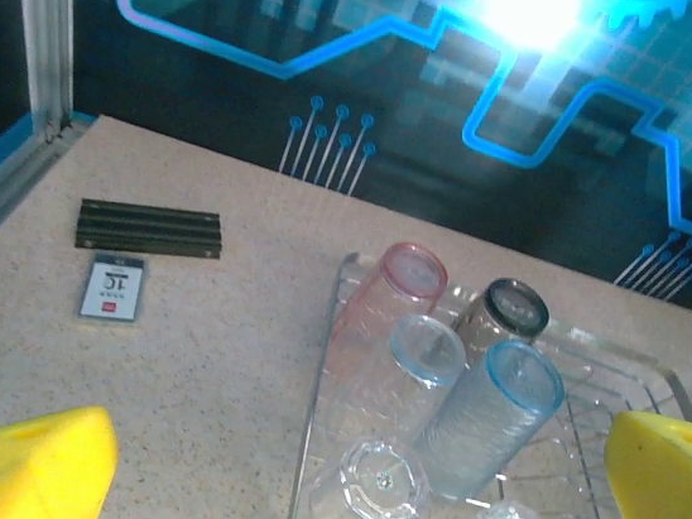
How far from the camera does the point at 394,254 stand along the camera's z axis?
419 mm

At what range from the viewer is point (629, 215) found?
763 mm

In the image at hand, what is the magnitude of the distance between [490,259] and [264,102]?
0.415m

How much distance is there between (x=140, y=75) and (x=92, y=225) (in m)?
0.249

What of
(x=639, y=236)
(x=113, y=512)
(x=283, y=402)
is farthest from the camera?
(x=639, y=236)

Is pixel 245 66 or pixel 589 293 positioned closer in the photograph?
pixel 245 66

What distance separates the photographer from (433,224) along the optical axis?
789mm

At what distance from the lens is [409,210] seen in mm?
775

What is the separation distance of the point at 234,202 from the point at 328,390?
0.968 ft

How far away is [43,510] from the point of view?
7.5 cm

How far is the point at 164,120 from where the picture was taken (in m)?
0.695

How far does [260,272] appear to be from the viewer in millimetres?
583

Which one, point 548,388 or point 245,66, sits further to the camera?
point 245,66

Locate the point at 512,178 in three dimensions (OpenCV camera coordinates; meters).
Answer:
(0.248, -0.121, 0.730)

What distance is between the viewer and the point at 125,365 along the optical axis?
1.459 ft

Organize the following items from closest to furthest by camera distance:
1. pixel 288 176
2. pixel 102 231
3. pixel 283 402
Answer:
pixel 283 402, pixel 102 231, pixel 288 176

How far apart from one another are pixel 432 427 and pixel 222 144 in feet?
1.623

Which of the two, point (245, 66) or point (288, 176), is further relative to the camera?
point (288, 176)

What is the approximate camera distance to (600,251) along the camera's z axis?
813 millimetres

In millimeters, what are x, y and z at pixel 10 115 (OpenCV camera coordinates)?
(-418, -180, 610)

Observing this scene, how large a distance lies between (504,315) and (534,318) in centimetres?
3.0

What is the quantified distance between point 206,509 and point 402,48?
0.547 m

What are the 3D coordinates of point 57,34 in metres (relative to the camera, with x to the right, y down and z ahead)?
(-0.358, -0.279, 0.606)
